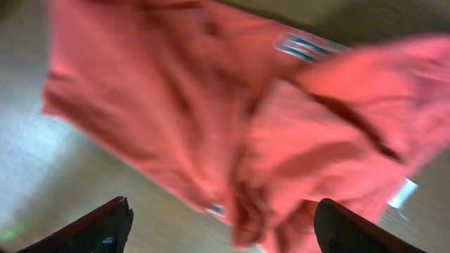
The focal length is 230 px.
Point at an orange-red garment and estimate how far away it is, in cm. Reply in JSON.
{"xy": [263, 133], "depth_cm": 22.0}
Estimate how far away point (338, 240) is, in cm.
7.9
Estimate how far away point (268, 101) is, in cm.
20.4
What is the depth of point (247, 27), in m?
0.223
